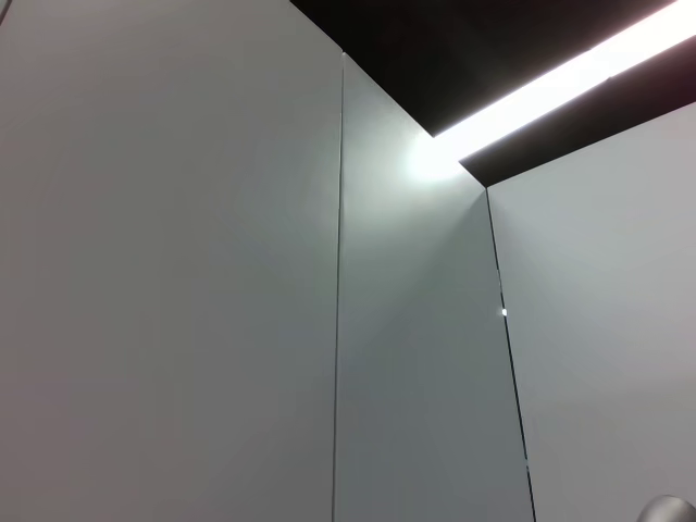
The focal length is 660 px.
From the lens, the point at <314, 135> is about 0.798 m away.
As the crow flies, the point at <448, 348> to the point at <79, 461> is 0.562 m.
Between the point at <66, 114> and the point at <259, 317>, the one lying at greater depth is the point at <259, 317>.
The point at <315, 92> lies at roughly 0.840 m from the camera.
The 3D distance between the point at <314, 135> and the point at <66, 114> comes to 0.343 m.
